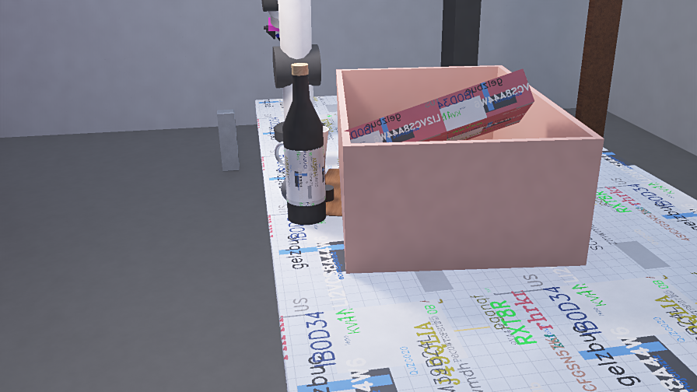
range to the point at [676, 274] (centimeters): 101
the bottle at [303, 155] depth estimate (centimeters): 115
nearer of the point at [55, 344] and the point at [572, 181]: point at [572, 181]
camera depth of the point at [541, 105] (centimeters): 121
the point at [469, 237]-the point at [294, 190] closer to camera: point at [469, 237]
sensor-to-box at [454, 114] distance (centimeters): 100
the point at [286, 326] z distance from camera (centimeters): 90
